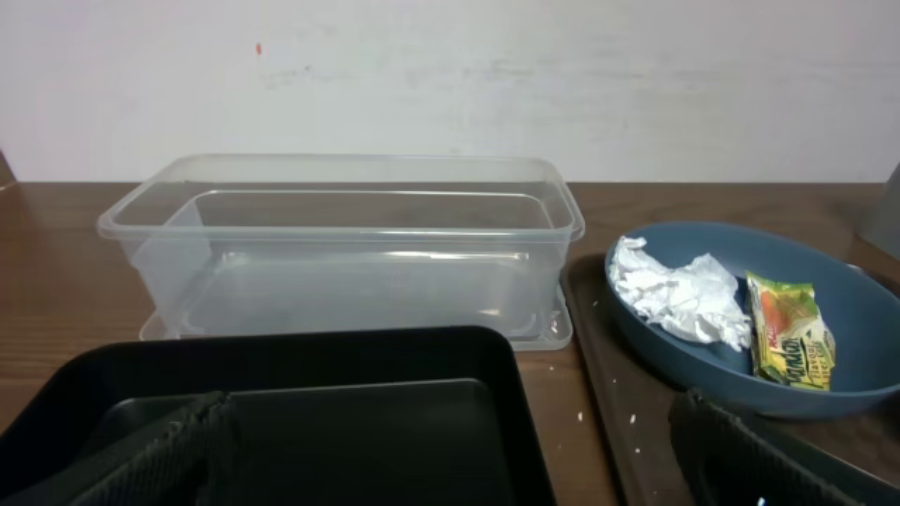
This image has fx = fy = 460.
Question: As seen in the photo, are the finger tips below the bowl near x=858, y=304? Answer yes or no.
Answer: yes

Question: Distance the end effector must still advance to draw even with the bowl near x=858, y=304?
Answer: around 21.9 cm

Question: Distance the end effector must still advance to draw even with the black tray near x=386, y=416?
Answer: around 14.6 cm

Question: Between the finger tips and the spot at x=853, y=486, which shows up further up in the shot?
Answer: the finger tips

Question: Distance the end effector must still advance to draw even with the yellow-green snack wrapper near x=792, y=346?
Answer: around 19.2 cm

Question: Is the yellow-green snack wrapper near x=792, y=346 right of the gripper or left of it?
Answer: right

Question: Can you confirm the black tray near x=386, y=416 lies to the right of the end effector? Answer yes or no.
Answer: no

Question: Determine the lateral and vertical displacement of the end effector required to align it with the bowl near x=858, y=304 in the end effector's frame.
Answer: 30.4 cm right, 11.1 cm down

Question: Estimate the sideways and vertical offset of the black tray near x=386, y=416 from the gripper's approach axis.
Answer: 4.3 cm left, 15.0 cm down

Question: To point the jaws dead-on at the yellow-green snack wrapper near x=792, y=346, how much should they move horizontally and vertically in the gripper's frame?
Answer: 24.3 cm right, 13.0 cm down

